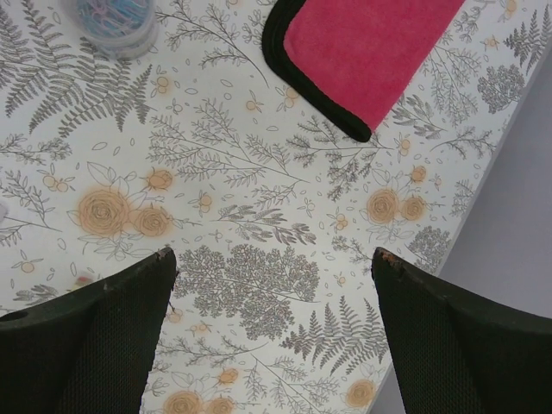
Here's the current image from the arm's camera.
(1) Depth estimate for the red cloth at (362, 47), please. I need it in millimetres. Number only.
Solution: 325
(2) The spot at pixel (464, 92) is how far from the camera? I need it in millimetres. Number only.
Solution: 375
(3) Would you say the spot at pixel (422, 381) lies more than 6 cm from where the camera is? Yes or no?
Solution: yes
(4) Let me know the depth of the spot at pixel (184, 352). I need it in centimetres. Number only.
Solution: 34.3
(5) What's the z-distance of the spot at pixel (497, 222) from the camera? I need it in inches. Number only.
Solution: 16.1
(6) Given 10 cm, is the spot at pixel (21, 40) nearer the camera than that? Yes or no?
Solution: no
